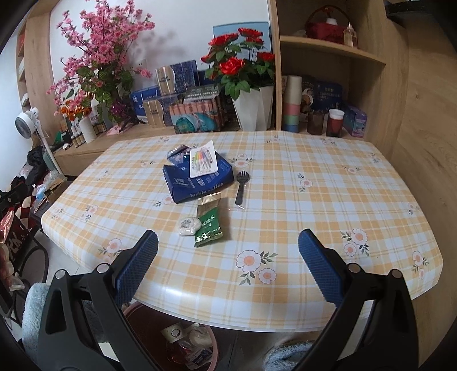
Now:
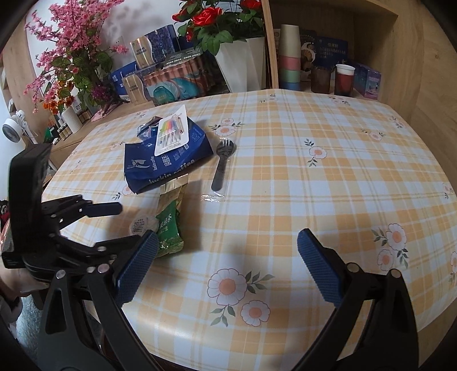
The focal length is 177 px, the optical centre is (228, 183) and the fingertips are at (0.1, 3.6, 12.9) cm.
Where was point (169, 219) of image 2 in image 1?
[212, 219]
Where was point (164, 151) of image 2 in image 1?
[198, 175]
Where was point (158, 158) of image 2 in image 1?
[193, 179]
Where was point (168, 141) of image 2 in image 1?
[200, 168]
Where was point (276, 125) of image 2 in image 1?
[278, 162]
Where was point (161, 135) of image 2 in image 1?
[194, 162]
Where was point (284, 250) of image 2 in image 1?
[283, 240]
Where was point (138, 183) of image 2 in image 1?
[181, 196]
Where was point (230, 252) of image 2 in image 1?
[250, 241]
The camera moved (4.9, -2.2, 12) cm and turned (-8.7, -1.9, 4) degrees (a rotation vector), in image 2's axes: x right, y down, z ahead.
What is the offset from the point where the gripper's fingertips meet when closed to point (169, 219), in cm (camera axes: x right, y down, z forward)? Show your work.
In image 1: (212, 219)
Lens distortion: small
Corrected for the turn = (212, 219) rotated by (8.7, 1.9, -4) degrees = (220, 192)
Disparity in x = 220 − 169 = 51 px
Pixels from centre = 220 − 228 = -8 px
Depth = (focal length × move right − pixels from centre × move ahead) / disparity = (177 × 4.9 − (-8) × 12) / 51 = (867.3 − (-96)) / 51 = 963.3 / 51 = 18.9 cm
Right of the camera ≈ -6.7 cm
Down from the camera ≈ 4.1 cm
From the fingertips = (right, down, depth) − fingertips = (-6.7, 4.1, 18.9) − (0.1, 3.6, 12.9) = (-6.8, 0.5, 6.0) cm
Is that point where the fingertips would close? no
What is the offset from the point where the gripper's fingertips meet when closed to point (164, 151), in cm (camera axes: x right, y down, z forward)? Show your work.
In image 1: (198, 175)
Lens distortion: too large to triangulate
Estimated depth ≈ 28.7 cm
Right of the camera ≈ -11.0 cm
Down from the camera ≈ -5.5 cm
From the fingertips = (right, down, depth) − fingertips = (-11.0, -5.5, 28.7) − (0.1, 3.6, 12.9) = (-11.1, -9.1, 15.8) cm
Is that point where the fingertips would close? no
